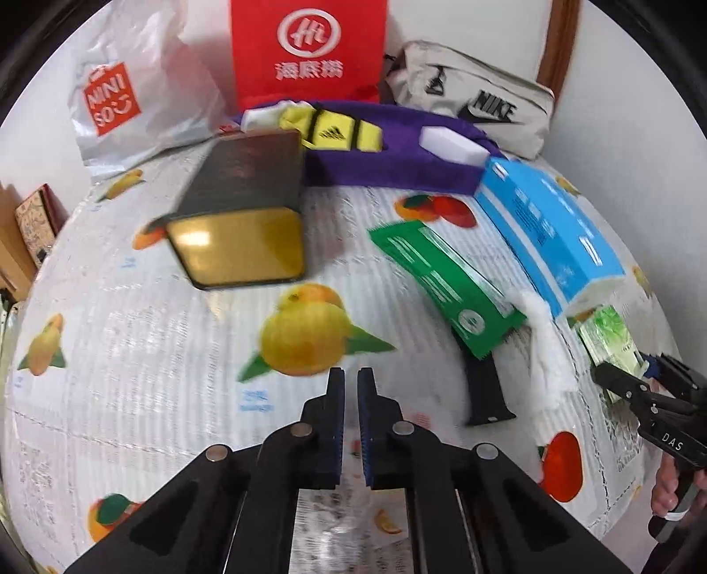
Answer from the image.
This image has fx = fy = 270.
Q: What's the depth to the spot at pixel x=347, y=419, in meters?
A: Roughly 0.129 meters.
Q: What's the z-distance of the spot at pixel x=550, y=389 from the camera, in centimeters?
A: Roughly 13.1 centimeters.
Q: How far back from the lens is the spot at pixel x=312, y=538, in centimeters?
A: Roughly 9.3 centimeters.
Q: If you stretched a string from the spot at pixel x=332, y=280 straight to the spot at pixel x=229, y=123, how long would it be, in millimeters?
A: Roughly 362 millimeters.
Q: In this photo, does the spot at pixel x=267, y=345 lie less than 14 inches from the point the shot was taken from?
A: Yes.
